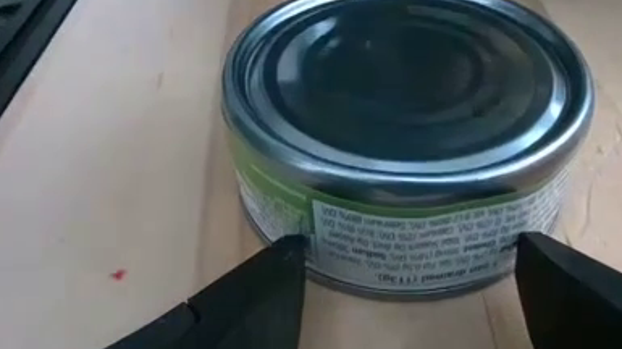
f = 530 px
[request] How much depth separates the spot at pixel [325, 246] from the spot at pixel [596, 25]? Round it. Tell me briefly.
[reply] by 0.09 meters
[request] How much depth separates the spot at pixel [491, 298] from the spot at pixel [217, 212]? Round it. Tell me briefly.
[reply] by 0.03 meters
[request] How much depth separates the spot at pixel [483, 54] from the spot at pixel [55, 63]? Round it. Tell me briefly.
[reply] by 0.08 meters
